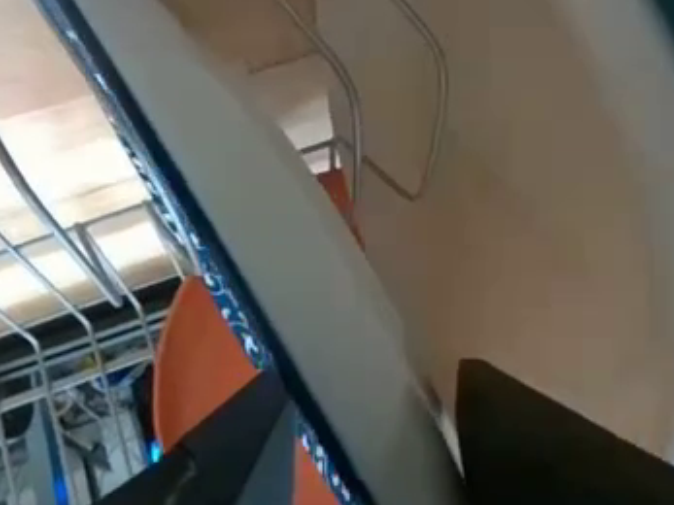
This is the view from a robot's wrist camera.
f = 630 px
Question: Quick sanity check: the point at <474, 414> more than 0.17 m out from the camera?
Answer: no

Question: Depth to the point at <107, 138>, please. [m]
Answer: 0.240 m

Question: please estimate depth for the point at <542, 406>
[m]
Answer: 0.084 m

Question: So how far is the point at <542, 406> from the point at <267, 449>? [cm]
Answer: 3.7 cm

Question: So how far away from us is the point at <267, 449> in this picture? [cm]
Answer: 7.5 cm

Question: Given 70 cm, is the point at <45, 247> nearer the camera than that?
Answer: yes

